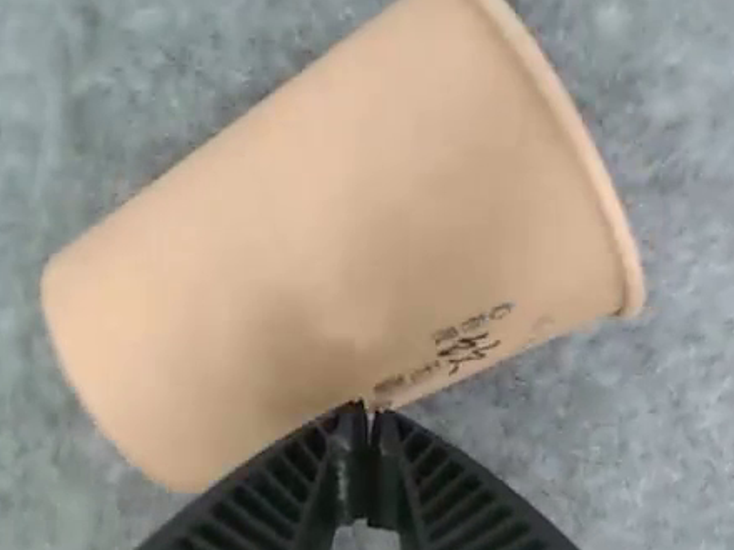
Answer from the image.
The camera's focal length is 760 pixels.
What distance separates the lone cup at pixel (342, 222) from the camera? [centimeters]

It's about 12.4cm away.

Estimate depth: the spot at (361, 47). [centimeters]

I'd say 12.8cm.

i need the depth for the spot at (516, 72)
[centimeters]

Its depth is about 11.3cm.

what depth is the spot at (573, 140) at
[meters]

0.112m or so.

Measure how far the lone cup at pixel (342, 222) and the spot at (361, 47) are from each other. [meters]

I get 0.030m.

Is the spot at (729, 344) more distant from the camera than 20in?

no

